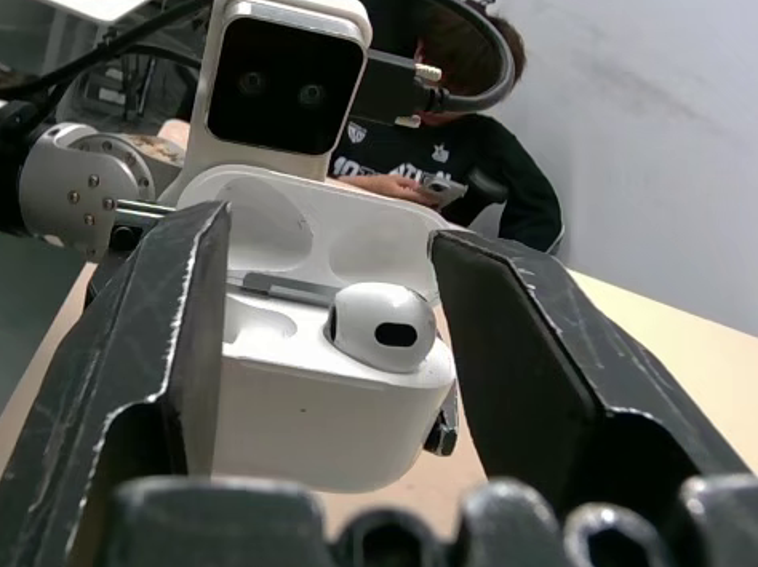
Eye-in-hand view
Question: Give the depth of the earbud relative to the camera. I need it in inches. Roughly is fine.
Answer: 5 inches

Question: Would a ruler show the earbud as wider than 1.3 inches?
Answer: No

